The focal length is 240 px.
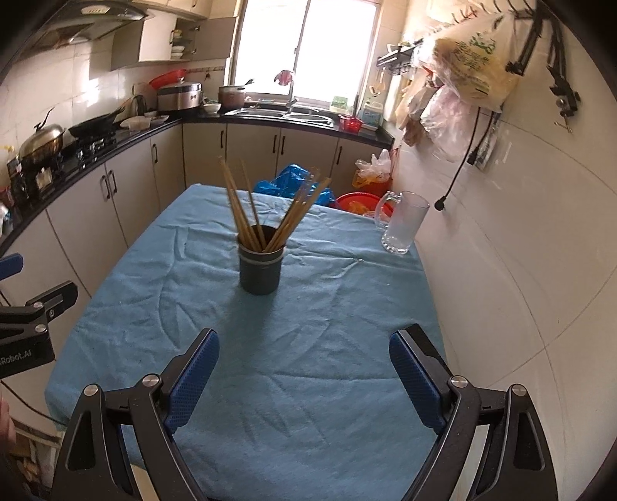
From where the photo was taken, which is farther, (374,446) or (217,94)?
(217,94)

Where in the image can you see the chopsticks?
(254, 213)

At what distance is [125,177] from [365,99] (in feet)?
5.651

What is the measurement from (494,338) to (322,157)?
1378mm

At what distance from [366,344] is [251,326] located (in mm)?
199

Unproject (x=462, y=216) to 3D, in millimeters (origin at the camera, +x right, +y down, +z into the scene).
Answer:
(472, -151, 582)

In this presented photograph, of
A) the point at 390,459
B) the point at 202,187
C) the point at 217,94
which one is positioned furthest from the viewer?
the point at 217,94

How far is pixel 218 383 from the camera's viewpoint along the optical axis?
293mm

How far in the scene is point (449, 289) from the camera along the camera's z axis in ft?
1.989

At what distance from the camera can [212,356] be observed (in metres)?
0.107

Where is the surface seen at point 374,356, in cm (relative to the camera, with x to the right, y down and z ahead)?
(11.9, 15.3, 37.0)

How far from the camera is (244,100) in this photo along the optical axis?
59.96 inches

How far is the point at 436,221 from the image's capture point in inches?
28.93

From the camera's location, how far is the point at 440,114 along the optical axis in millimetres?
523

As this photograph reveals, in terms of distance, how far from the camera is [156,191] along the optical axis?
4.137ft

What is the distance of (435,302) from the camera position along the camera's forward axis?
0.670 metres

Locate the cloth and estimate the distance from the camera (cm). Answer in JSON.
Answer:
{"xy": [270, 347], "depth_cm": 35.3}

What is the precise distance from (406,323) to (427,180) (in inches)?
26.68

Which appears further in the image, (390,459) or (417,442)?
(417,442)
